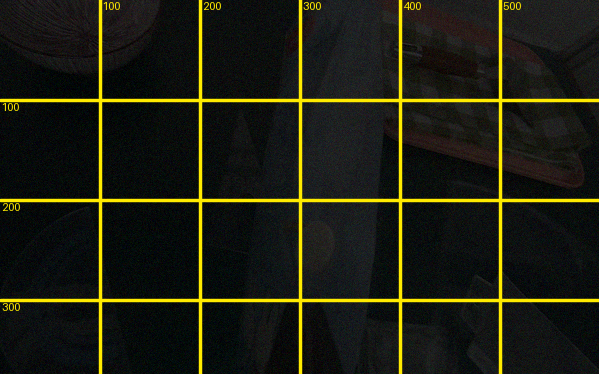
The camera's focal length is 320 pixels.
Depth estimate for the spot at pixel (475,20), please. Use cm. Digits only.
48.1

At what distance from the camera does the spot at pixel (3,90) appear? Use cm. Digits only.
23.1

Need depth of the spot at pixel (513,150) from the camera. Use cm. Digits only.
39.0

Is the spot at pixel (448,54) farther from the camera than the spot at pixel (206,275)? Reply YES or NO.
YES

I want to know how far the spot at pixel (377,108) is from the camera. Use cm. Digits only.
9.1

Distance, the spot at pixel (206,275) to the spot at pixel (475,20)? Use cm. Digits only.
52.1

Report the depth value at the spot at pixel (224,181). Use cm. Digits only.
26.6

